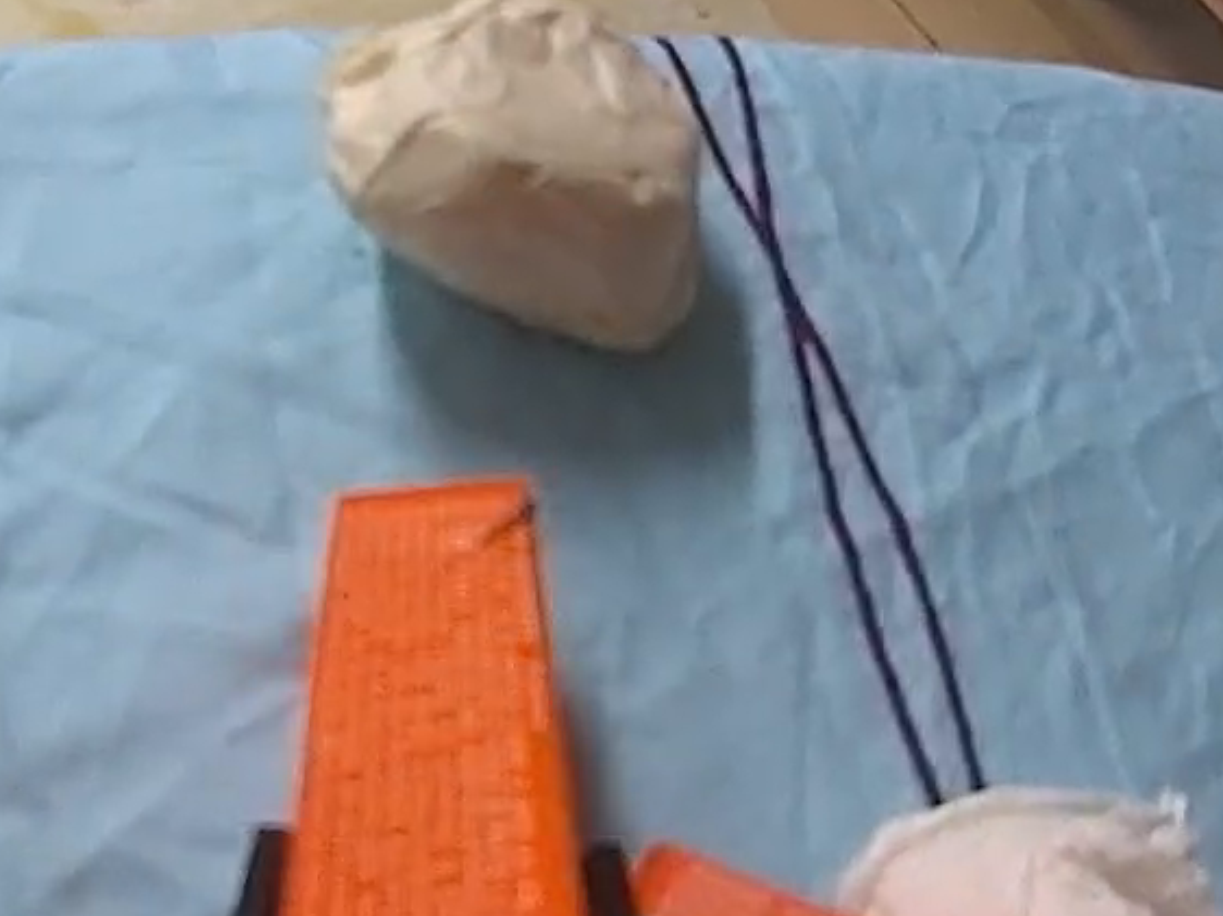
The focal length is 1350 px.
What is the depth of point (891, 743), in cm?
17.1
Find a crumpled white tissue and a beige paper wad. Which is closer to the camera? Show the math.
Crumpled white tissue: at (1036, 910), depth: about 13.6 cm
Beige paper wad: at (521, 188), depth: about 16.3 cm
Depths: 13.6 < 16.3
Answer: crumpled white tissue
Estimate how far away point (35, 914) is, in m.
0.148
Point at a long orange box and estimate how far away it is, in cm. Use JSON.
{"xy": [434, 851], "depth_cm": 10.6}
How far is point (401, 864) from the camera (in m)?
0.105
